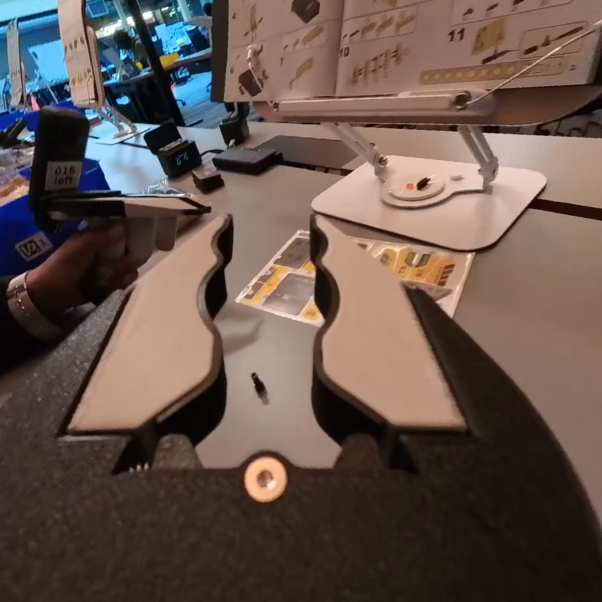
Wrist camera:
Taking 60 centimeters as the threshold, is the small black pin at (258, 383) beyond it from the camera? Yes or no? No
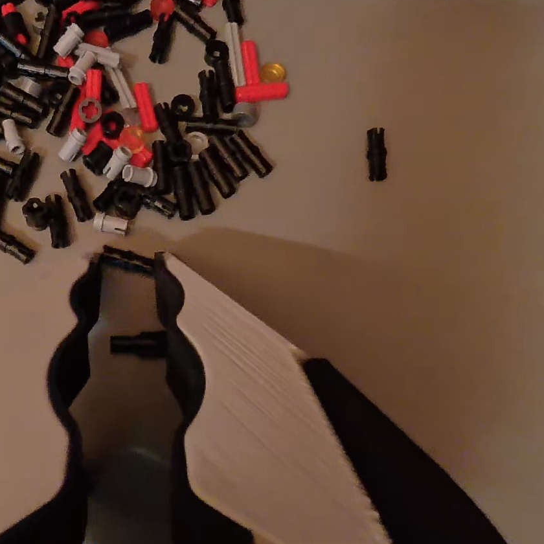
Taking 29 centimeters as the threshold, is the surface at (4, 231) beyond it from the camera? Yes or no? No
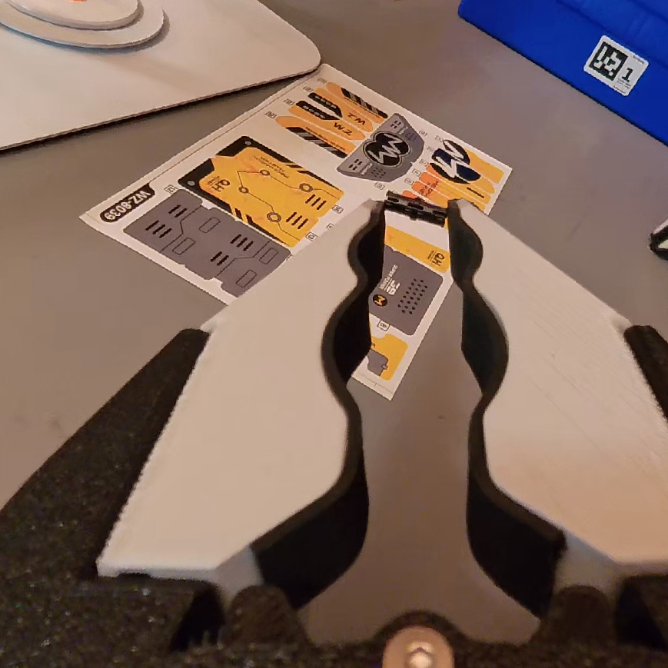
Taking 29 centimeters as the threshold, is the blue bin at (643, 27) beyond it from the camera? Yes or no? Yes
